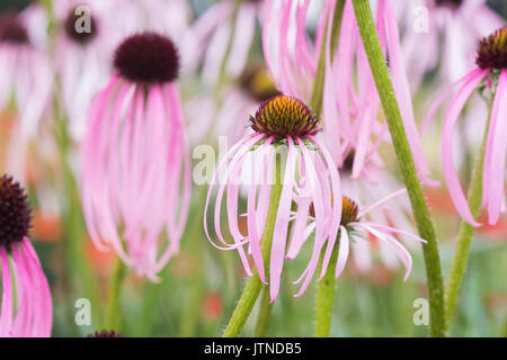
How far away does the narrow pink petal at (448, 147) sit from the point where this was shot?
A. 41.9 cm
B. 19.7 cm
A. 41.9 cm
